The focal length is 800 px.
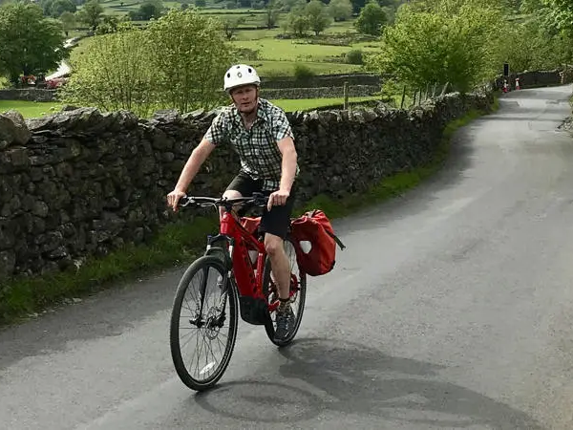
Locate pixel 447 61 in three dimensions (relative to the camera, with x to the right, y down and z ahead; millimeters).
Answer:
(8180, -7791, 40758)

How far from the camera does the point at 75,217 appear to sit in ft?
28.9

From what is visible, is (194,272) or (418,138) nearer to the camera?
(194,272)

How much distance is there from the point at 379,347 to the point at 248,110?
236cm

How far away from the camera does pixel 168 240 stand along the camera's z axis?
404 inches

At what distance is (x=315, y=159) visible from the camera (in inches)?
585

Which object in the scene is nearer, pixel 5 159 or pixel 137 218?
pixel 5 159

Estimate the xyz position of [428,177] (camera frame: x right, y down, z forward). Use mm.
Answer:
(3685, -980, 20837)

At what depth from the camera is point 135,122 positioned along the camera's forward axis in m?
9.73

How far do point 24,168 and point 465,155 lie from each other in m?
20.2

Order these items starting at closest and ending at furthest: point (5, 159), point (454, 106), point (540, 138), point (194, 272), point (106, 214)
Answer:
point (194, 272)
point (5, 159)
point (106, 214)
point (540, 138)
point (454, 106)

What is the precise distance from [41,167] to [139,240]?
1.97 meters

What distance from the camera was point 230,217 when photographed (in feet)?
18.5

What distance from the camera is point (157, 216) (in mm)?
10339

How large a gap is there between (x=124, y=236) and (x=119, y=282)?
95cm

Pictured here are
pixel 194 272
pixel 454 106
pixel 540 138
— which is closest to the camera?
pixel 194 272

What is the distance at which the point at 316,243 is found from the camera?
652 centimetres

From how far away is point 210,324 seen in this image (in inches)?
224

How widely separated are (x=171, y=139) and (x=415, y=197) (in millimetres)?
8095

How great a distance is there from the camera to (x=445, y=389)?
580 cm

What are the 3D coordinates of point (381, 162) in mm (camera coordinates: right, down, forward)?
(2186, -1197, 18462)

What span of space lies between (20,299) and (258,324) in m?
2.71

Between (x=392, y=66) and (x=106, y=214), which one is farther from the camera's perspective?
(x=392, y=66)
